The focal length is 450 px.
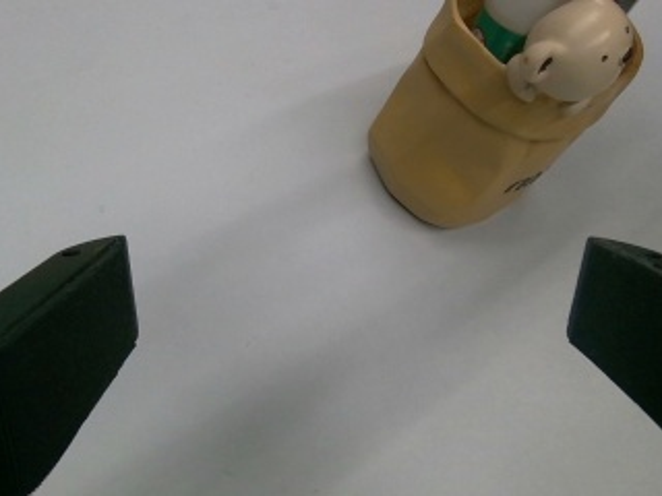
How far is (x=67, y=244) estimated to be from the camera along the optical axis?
166 millimetres

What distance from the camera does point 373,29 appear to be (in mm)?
258

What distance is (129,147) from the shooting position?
19.1cm

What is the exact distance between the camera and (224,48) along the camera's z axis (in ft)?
0.75

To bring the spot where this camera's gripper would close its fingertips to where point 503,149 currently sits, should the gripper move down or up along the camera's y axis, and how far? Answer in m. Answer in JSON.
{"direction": "up", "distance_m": 0.036}

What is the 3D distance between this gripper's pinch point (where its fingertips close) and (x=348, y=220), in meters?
0.08

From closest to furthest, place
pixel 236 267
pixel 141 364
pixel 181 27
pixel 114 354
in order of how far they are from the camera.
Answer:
pixel 114 354
pixel 141 364
pixel 236 267
pixel 181 27

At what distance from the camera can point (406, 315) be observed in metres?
0.18

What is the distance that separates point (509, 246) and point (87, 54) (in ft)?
0.71

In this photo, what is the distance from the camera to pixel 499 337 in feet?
0.60

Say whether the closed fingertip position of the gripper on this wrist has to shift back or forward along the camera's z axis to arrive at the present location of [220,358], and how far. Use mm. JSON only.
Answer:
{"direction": "forward", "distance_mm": 46}

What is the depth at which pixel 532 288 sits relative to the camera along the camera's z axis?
0.649 ft

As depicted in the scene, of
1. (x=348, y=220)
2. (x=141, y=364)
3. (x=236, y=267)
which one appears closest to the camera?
(x=141, y=364)

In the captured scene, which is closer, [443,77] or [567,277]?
[443,77]

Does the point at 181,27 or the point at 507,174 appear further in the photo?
the point at 181,27

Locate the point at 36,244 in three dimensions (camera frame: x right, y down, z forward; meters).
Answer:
(-0.109, -0.001, 0.164)

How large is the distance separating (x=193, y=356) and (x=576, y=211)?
19.1 centimetres

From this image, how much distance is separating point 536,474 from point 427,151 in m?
0.12

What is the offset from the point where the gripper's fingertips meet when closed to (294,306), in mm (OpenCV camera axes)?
(-22, 21, 60)

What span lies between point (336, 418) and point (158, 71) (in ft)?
0.58

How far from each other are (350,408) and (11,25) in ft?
0.76

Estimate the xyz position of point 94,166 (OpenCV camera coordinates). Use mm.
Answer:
(-98, -34, 183)

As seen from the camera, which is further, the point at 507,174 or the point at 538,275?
the point at 538,275

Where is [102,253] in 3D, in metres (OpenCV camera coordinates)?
(-0.042, 0.001, 0.081)

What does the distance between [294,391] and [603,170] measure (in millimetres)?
201

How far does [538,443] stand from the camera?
0.548 feet

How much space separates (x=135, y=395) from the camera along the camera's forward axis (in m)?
0.15
